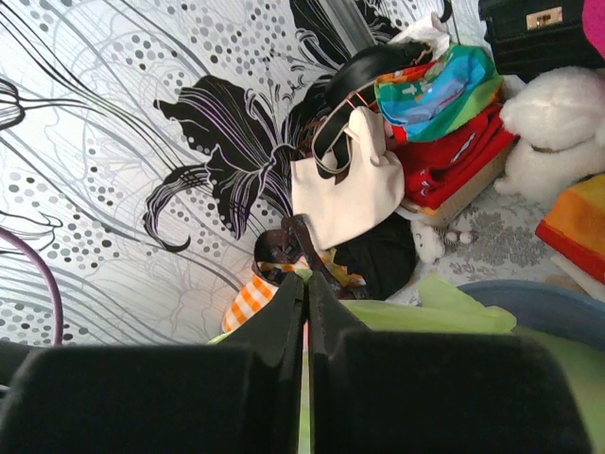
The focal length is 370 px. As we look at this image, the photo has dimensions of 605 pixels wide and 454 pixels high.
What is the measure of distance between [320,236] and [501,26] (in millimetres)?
470

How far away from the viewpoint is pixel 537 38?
18.75 inches

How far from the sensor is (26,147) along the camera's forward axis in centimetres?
56.4

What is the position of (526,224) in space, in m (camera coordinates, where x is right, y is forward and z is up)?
(0.378, 0.619, 0.013)

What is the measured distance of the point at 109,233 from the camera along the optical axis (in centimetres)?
67.6

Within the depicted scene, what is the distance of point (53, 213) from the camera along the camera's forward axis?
0.614 meters

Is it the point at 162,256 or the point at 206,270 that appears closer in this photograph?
the point at 162,256

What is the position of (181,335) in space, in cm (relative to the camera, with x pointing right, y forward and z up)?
(-28.0, 84.0, -23.6)

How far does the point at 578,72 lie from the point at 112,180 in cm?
72.5

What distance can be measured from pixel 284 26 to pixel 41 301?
693 millimetres

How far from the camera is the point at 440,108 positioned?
628 millimetres

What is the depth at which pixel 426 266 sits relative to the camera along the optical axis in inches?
27.09

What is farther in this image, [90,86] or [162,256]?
[162,256]

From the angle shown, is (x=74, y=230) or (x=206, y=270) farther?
(x=206, y=270)

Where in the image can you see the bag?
(444, 306)

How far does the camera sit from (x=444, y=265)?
26.31 inches

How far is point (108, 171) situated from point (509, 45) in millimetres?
666

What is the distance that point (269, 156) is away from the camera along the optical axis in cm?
82.0
